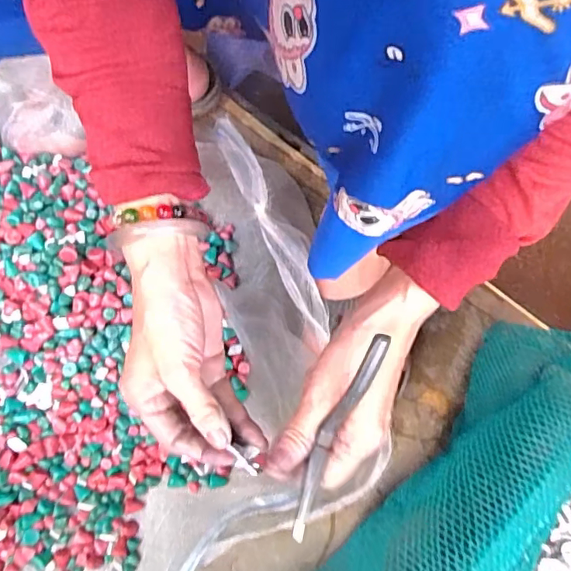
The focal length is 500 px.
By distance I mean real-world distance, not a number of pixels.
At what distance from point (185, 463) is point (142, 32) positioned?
34.1 cm

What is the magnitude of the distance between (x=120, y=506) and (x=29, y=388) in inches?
5.44

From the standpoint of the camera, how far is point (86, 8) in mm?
279

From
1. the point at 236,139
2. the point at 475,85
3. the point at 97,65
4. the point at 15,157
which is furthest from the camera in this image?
the point at 15,157

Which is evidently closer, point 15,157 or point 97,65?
point 97,65

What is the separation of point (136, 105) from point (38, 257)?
0.22 meters

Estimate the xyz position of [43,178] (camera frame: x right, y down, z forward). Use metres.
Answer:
(-0.236, -0.103, 0.486)

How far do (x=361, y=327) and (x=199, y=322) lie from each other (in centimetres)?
9.6

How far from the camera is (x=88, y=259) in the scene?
44.8cm

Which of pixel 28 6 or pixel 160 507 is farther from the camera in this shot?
pixel 160 507

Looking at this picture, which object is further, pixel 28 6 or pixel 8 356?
pixel 8 356

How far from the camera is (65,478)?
0.44m

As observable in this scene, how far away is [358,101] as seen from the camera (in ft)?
0.57

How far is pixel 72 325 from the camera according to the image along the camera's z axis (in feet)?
1.41

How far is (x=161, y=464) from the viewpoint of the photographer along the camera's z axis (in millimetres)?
442

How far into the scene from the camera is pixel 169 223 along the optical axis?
0.30m

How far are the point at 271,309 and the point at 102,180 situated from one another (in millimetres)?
198

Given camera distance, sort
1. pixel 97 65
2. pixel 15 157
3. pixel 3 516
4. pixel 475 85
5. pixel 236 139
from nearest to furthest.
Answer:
pixel 475 85, pixel 97 65, pixel 236 139, pixel 3 516, pixel 15 157

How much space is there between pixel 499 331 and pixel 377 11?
1.106 ft

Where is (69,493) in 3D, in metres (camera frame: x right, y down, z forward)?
(-0.197, 0.191, 0.435)

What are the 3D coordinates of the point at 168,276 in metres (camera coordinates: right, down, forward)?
(-0.068, -0.005, 0.290)

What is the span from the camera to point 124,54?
290 millimetres

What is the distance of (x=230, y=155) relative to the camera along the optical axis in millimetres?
375
